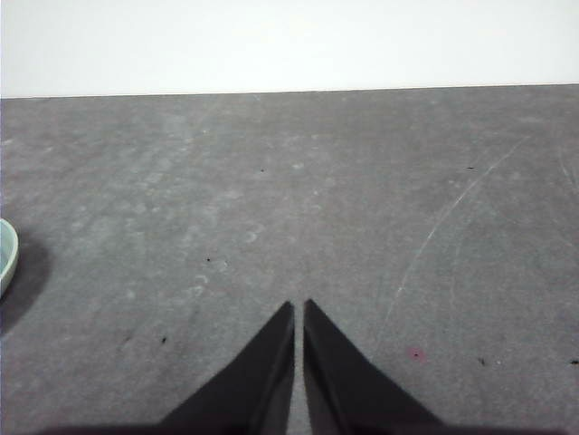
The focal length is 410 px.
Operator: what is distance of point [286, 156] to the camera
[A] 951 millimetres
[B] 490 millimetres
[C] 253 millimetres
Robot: B
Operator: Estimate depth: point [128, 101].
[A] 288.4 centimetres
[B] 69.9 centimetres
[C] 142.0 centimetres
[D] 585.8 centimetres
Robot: B
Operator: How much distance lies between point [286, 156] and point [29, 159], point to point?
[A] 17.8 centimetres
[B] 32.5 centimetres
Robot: B
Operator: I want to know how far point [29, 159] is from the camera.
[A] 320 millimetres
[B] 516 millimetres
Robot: B
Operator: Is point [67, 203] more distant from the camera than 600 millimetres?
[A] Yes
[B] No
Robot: B
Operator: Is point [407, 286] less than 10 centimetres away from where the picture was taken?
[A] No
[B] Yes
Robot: A
